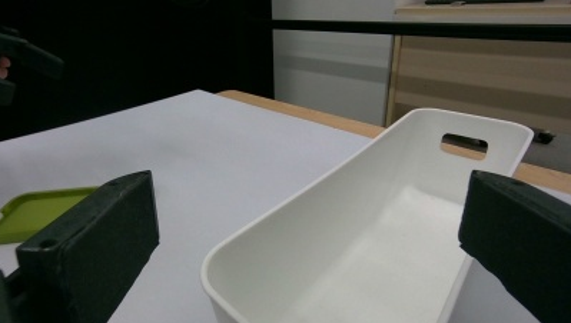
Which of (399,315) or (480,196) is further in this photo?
(399,315)

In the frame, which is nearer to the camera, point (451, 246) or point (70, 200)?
point (451, 246)

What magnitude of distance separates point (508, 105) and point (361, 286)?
1318 millimetres

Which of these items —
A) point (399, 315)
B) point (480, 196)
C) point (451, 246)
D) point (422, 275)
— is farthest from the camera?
point (451, 246)

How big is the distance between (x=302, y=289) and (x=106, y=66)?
1124 mm

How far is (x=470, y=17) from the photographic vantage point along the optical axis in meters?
1.15

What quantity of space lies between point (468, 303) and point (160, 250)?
0.827ft

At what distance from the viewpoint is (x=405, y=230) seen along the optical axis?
11.50 inches

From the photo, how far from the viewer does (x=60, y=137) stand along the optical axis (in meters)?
0.53

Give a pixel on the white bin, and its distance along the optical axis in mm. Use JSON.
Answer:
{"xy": [378, 252], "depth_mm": 269}

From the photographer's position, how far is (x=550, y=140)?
5.674 feet

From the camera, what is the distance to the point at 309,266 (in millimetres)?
227

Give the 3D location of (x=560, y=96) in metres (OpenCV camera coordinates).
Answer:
(0.972, -0.231, 1.110)

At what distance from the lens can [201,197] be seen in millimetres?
354

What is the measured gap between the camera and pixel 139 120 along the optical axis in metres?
0.59

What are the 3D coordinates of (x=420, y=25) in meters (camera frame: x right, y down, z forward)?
(0.436, -0.444, 1.009)

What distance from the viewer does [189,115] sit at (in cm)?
60.7

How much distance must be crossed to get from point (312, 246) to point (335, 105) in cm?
155.8
